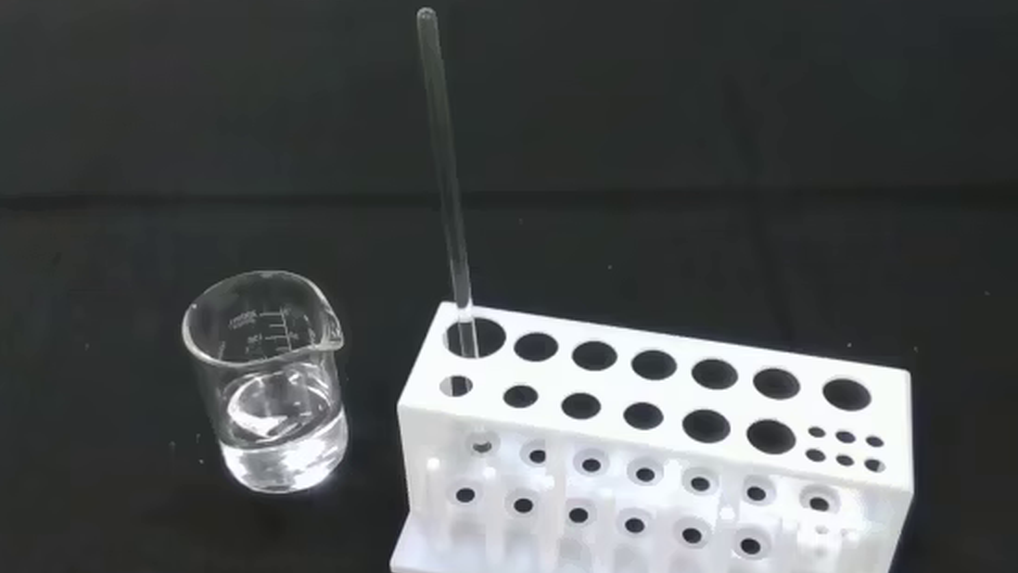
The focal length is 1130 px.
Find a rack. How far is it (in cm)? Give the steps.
Location: (666, 471)
Edges: (400, 423), (903, 521)
Span in pixels = sqrt((903 - 400)**2 + (521 - 423)**2) = 512 px
True span ~ 22.6 cm
Depth = focal length * true span / span in pixels = 1130 * 22.6 / 512 = 49.9 cm
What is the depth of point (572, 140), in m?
0.823
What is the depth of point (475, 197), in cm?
77.3
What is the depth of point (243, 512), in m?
0.577
